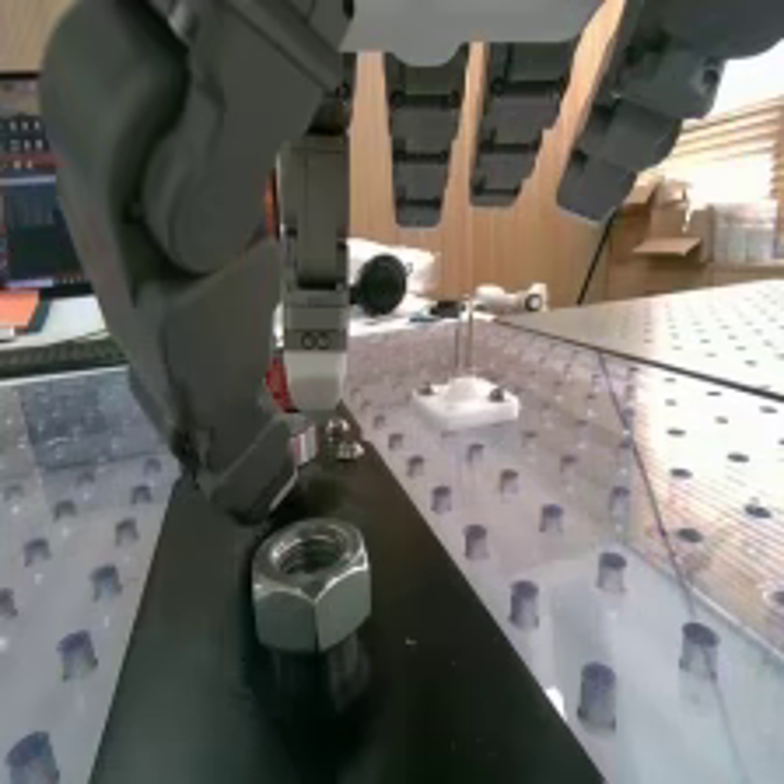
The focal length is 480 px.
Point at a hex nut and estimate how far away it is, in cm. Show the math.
Pixel: (316, 614)
Opposite edges: (253, 586), (369, 586)
Size in pixels = 369 - 253 = 116 px
Actual size ≈ 1.8 cm
Distance = focal length · actual size / size in pixels = 480 · 1.8 / 116 = 7.4 cm
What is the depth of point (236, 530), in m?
0.126
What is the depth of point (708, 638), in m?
0.094
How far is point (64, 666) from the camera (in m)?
0.101
